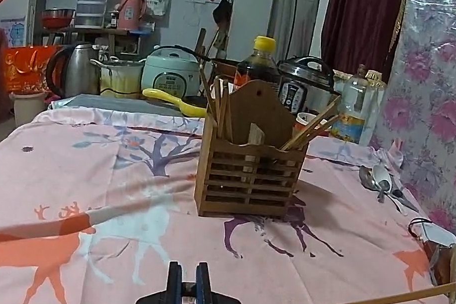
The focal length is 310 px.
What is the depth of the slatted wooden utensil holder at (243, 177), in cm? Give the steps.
Real size: about 20.1 cm
Opposite edges: (244, 214), (263, 82)
Size in pixels = sqrt((263 - 244)^2 + (214 - 82)^2) = 133 px
Depth = focal length * real size / size in pixels = 310 * 20.1 / 133 = 46.8 cm
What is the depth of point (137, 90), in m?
1.047
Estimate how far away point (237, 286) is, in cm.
33.5
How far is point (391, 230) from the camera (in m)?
0.469
